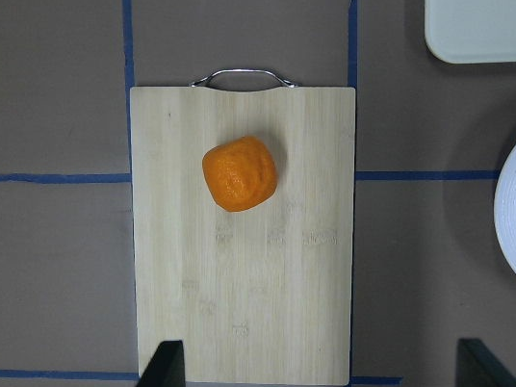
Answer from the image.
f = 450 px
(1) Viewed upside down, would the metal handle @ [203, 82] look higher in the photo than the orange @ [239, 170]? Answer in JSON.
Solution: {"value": "no"}
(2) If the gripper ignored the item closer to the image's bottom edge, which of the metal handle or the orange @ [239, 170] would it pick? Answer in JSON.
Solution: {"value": "the metal handle"}
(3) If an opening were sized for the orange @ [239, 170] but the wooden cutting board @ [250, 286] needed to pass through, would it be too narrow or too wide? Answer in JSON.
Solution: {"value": "too narrow"}
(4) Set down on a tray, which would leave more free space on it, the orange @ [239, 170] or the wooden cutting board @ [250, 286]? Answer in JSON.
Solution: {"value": "the orange"}
